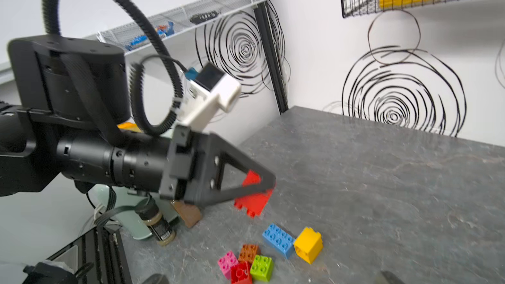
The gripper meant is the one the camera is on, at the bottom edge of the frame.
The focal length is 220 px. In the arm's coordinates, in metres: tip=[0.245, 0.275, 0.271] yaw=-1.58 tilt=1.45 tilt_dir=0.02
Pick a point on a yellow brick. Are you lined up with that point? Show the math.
Yellow brick: pixel (308, 243)
Going straight down, the gripper lands: below the picture
Gap right in the picture ≈ 0.001 m
Gap up in the picture ≈ 0.180 m
Picture right, in the arm's axes = (cos(yaw), sin(yaw)) = (cos(-1.58), sin(-1.58)) = (-0.009, -1.000)
Picture up, in the arm's axes = (-sin(yaw), cos(yaw)) = (1.000, -0.009)
Move = gap right × picture right + gap up × picture up = 0.001 × (-0.009, -1.000) + 0.180 × (1.000, -0.009) = (0.180, -0.003) m
Target = tip + move = (0.245, 0.275) + (0.180, -0.003) = (0.425, 0.272) m
Distance to move = √(0.180² + (-0.003)²) = 0.180 m
Lined up (within 0.02 m)? 0.180 ≥ 0.02, so no
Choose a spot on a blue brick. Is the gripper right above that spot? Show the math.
Blue brick: pixel (280, 240)
Going straight down, the gripper lands: below the picture
Gap right in the picture ≈ -0.048 m
Gap up in the picture ≈ 0.202 m
Picture right, in the arm's axes = (cos(yaw), sin(yaw)) = (cos(-1.58), sin(-1.58)) = (-0.009, -1.000)
Picture up, in the arm's axes = (-sin(yaw), cos(yaw)) = (1.000, -0.009)
Move = gap right × picture right + gap up × picture up = -0.048 × (-0.009, -1.000) + 0.202 × (1.000, -0.009) = (0.202, 0.046) m
Target = tip + move = (0.245, 0.275) + (0.202, 0.046) = (0.447, 0.321) m
Distance to move = √(0.202² + 0.046²) = 0.207 m
Lined up (within 0.02 m)? 0.207 ≥ 0.02, so no
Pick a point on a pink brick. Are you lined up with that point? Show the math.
Pink brick: pixel (229, 260)
Going straight down, the gripper lands: below the picture
Gap right in the picture ≈ -0.146 m
Gap up in the picture ≈ 0.181 m
Picture right, in the arm's axes = (cos(yaw), sin(yaw)) = (cos(-1.58), sin(-1.58)) = (-0.009, -1.000)
Picture up, in the arm's axes = (-sin(yaw), cos(yaw)) = (1.000, -0.009)
Move = gap right × picture right + gap up × picture up = -0.146 × (-0.009, -1.000) + 0.181 × (1.000, -0.009) = (0.182, 0.144) m
Target = tip + move = (0.245, 0.275) + (0.182, 0.144) = (0.427, 0.419) m
Distance to move = √(0.182² + 0.144²) = 0.232 m
Lined up (within 0.02 m)? 0.232 ≥ 0.02, so no
